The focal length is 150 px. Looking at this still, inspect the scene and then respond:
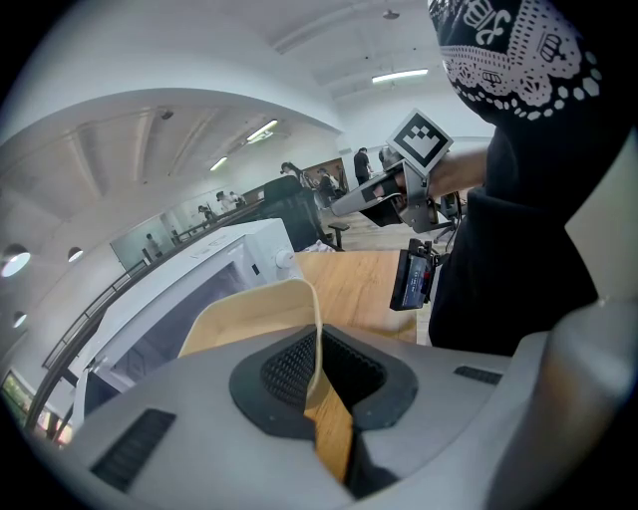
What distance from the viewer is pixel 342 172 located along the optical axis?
4.295 meters

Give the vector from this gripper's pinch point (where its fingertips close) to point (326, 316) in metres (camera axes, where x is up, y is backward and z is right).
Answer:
(-0.111, -0.258, 0.012)

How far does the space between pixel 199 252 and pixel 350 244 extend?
2.187 m

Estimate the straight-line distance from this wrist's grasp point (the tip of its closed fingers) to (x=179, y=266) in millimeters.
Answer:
303

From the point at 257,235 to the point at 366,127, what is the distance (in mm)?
4940

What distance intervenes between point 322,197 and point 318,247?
3.324m

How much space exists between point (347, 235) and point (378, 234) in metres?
0.537

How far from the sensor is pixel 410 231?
210.9cm

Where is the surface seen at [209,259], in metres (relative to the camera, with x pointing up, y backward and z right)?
(-0.012, -0.219, -0.182)

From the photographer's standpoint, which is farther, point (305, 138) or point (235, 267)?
point (305, 138)

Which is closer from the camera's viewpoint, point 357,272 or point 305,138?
point 357,272

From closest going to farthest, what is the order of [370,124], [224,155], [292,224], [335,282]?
[335,282]
[292,224]
[370,124]
[224,155]

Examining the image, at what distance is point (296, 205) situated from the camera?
4.241ft

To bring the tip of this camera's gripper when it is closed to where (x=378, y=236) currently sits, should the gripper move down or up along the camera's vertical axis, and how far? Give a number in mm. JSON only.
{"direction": "up", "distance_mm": 306}

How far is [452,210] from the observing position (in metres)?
1.324

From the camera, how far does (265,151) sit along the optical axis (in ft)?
13.684

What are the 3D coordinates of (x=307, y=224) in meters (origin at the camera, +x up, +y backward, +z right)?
(0.261, -1.385, -0.105)

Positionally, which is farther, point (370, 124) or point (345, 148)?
point (345, 148)

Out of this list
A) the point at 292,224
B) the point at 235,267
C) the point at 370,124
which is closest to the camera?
the point at 235,267

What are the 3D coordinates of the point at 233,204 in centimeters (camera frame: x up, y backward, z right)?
(113.0, -318.2, -200.4)

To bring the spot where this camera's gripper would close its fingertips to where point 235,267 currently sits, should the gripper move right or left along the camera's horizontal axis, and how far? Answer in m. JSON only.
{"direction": "left", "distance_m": 0.168}

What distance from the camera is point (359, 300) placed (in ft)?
1.260

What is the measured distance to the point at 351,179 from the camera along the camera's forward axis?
14.449 feet

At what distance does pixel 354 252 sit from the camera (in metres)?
0.590

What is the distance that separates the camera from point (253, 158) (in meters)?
4.191

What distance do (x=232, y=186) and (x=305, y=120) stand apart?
3.421 metres

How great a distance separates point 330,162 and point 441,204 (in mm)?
3790
